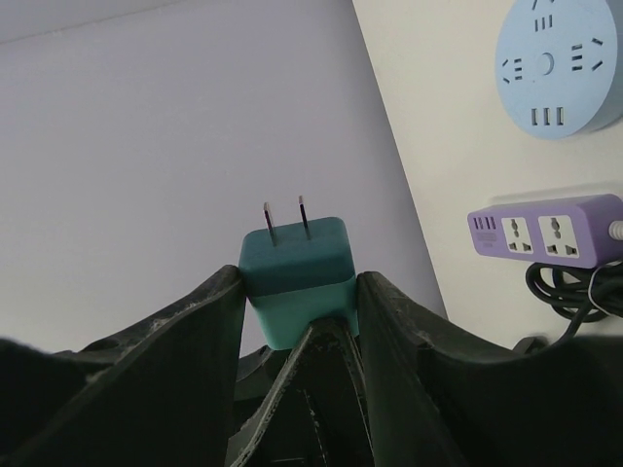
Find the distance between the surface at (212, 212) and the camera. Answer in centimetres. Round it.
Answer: about 65cm
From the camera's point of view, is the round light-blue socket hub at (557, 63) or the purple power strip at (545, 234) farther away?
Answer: the purple power strip
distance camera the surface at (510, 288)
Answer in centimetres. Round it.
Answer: about 43cm
